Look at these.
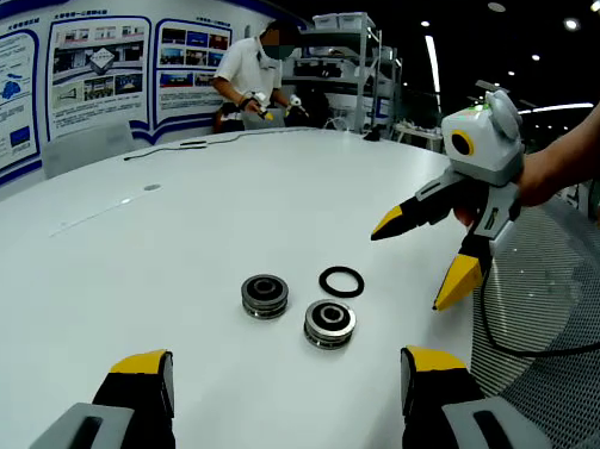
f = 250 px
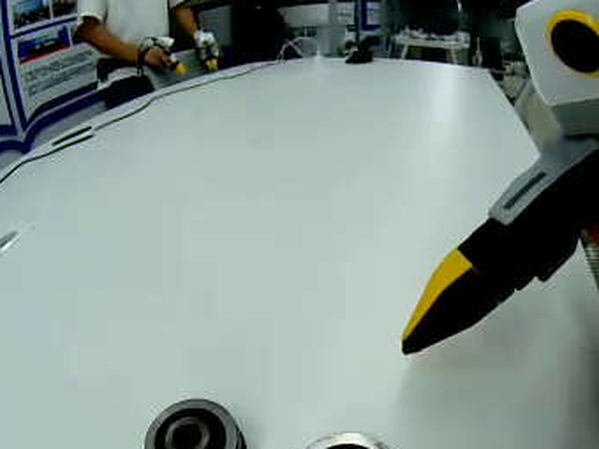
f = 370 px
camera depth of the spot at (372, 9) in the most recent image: 3.32 m
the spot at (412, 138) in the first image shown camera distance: 5.23 m
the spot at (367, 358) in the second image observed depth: 0.18 m
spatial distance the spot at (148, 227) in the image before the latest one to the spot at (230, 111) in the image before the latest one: 1.50 m
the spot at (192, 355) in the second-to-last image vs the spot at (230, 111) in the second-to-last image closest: the spot at (192, 355) in the second-to-last image
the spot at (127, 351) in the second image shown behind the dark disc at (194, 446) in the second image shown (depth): 0.07 m
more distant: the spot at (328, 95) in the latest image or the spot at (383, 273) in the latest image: the spot at (328, 95) in the latest image
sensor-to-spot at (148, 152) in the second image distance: 0.54 m
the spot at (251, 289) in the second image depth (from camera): 0.23 m
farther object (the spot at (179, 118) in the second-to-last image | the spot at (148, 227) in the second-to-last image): the spot at (179, 118) in the second-to-last image
